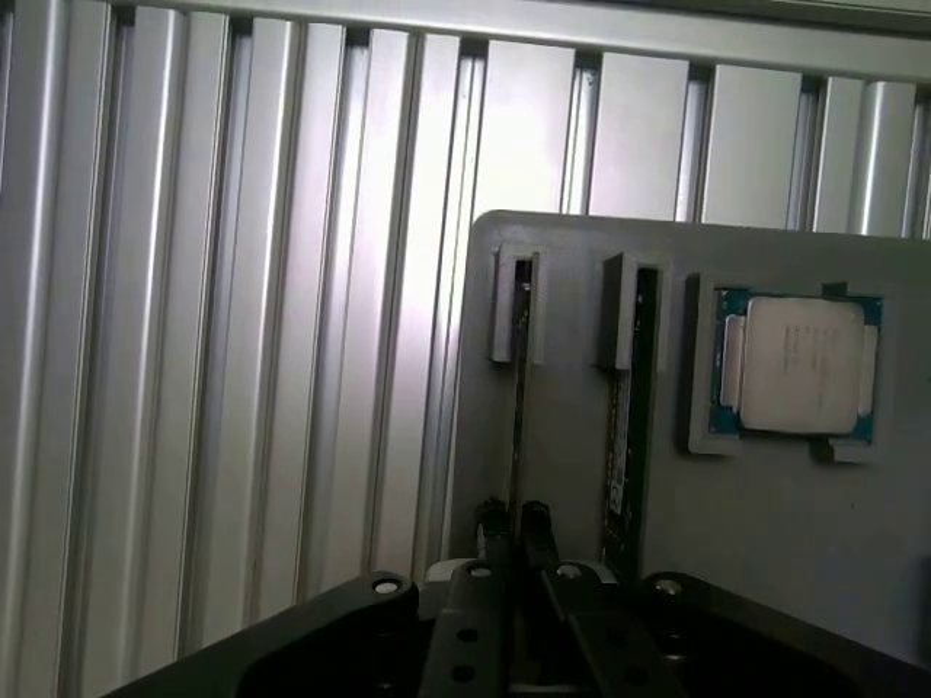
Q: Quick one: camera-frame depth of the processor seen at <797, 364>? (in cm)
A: 17.7 centimetres
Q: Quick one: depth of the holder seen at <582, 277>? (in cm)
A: 18.9 centimetres
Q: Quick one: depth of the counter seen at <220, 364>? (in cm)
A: 19.7 centimetres
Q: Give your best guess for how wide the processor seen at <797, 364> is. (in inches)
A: 2.0 inches
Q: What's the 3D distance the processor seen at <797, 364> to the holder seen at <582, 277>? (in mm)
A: 72 millimetres
